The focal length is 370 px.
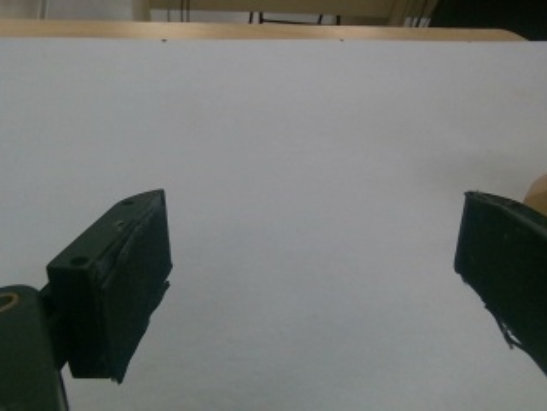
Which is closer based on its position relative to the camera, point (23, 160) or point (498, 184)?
point (23, 160)

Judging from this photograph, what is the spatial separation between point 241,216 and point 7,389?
0.163 m

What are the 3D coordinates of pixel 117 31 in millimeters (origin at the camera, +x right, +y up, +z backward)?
(-172, 190, -406)

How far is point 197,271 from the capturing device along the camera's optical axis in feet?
0.583

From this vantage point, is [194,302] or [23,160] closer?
[194,302]

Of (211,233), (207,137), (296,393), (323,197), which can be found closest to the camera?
(296,393)

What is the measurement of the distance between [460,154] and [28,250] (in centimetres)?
29.3

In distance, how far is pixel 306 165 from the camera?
25.0 cm

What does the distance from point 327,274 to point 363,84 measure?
23.3 centimetres

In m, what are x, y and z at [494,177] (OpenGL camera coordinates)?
(0.164, 0.021, -0.273)

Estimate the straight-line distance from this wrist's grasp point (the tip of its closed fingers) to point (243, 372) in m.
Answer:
0.076

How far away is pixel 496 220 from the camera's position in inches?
3.38

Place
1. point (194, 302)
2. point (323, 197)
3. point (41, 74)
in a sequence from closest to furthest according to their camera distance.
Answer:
point (194, 302)
point (323, 197)
point (41, 74)

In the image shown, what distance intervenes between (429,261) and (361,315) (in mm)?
59

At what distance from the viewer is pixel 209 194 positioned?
21.6 cm

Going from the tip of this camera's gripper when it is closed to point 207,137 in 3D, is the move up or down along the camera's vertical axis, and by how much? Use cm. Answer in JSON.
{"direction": "up", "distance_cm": 4.9}

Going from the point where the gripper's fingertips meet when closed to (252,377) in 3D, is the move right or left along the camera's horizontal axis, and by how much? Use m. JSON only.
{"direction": "left", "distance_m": 0.019}

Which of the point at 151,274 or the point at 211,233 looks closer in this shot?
the point at 151,274

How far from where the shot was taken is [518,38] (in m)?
0.613

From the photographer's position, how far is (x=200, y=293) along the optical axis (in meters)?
0.169

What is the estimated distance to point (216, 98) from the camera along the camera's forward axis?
0.973ft

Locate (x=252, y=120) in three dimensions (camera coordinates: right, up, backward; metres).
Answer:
(-0.016, 0.064, -0.281)

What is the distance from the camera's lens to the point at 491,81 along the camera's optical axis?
41.2 centimetres

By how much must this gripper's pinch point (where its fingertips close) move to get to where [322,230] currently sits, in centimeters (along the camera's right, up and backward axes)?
(1.7, -1.2, -9.8)

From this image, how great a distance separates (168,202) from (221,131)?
80 mm

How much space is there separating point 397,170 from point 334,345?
0.480 feet

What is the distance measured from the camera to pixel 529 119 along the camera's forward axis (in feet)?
1.169
